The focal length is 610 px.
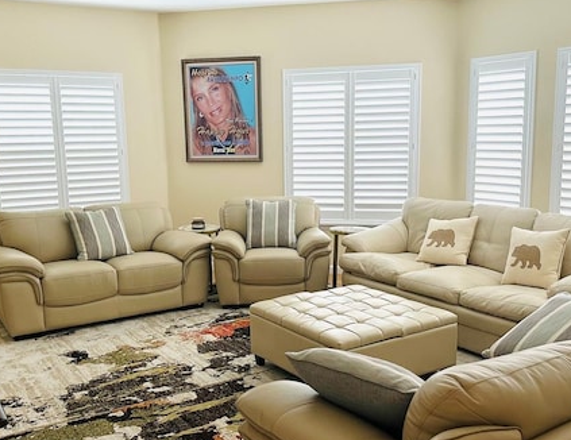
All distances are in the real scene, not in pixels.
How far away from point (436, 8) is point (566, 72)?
1507 mm

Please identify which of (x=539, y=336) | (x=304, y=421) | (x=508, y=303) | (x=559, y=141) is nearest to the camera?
(x=304, y=421)

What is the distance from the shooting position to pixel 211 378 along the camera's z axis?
376 centimetres

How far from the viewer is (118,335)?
4.63 metres

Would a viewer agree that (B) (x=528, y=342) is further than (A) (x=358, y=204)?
No

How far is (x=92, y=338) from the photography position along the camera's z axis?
4.58 metres

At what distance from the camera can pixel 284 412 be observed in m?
1.88

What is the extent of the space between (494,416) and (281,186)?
518 cm

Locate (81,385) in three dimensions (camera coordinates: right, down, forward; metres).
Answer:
(-1.24, 1.01, 3.71)

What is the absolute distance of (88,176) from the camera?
6.23 m

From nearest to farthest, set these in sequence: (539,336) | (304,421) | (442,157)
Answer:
(304,421), (539,336), (442,157)

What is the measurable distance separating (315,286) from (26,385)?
2.44 metres

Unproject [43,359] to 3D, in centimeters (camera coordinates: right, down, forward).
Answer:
(-165, 96, 416)

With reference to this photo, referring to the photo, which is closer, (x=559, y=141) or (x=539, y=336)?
(x=539, y=336)

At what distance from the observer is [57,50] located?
5.96m

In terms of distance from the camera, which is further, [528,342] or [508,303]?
[508,303]

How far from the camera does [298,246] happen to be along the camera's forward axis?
17.4ft

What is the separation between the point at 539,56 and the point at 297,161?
252 cm

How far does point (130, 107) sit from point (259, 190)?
1.63 meters

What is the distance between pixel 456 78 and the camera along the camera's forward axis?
6.10 m

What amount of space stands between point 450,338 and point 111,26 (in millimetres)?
4640

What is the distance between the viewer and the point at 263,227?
18.0 feet

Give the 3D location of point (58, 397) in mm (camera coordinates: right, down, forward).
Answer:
(-1322, 1035, 3551)
